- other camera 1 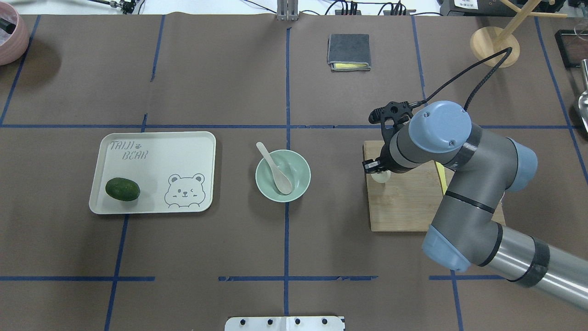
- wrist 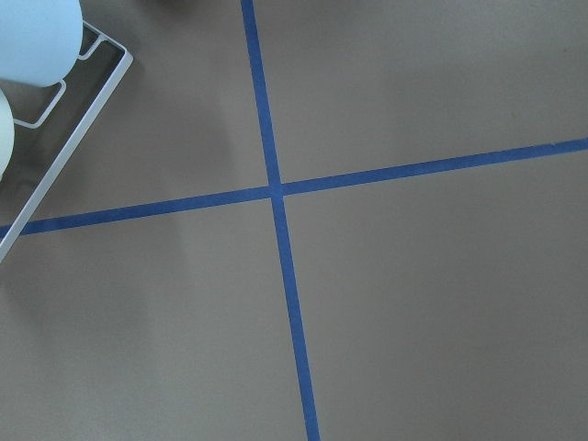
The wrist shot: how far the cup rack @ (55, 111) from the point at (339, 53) 24.1 cm
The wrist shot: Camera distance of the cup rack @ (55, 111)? 35.2 cm
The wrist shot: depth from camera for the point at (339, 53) 35.9 cm
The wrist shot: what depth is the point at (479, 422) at 36.0 cm
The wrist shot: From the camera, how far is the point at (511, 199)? 36.1 cm
